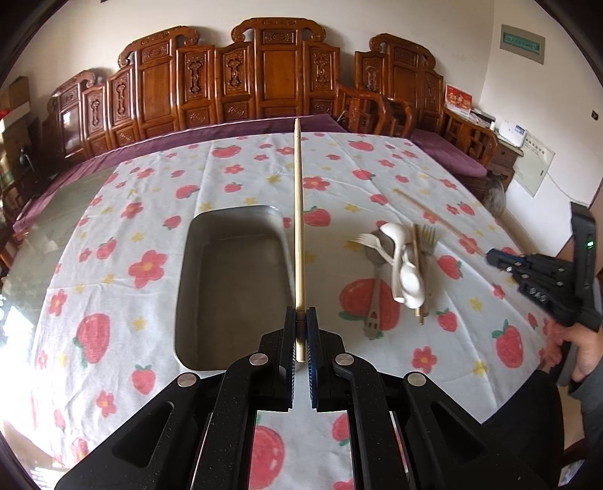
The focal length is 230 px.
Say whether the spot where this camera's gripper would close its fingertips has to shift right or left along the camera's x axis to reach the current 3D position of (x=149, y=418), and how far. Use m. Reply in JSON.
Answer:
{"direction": "left", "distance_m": 0.046}

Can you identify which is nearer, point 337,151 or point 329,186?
point 329,186

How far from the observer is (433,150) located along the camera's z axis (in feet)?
3.01

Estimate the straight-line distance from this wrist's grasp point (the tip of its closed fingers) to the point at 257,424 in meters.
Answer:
0.14

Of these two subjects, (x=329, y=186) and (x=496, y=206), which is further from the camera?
(x=496, y=206)

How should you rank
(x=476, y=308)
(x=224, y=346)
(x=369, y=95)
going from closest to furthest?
(x=224, y=346) < (x=476, y=308) < (x=369, y=95)

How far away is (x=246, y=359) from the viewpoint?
0.08 m

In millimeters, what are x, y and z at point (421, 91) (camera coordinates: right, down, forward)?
(817, -1116, 1111)

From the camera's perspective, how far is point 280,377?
0.247 ft

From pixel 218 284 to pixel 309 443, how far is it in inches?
8.42

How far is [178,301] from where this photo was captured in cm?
20.4

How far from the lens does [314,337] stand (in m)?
0.09

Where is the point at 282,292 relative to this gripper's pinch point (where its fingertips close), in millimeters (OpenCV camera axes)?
(-23, 9, 151)

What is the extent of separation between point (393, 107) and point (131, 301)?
1.13 meters

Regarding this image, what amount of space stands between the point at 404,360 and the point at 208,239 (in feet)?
0.99

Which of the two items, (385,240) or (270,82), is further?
(270,82)

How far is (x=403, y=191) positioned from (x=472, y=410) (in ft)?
1.42

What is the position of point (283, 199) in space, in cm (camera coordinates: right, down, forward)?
(-3.0, -10.1, 40.6)

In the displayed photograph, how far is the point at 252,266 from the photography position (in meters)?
0.30

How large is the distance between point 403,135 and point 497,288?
76.2 centimetres

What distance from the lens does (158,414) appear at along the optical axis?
0.163 feet

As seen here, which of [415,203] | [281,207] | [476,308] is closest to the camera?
[476,308]

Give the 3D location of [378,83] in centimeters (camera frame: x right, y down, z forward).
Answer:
(47.9, -106.8, 108.1)

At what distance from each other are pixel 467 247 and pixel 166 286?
0.51 meters

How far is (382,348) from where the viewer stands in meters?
0.24

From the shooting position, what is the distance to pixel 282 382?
73mm

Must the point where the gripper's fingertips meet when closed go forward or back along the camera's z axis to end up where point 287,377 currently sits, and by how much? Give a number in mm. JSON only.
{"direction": "back", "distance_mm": 56}
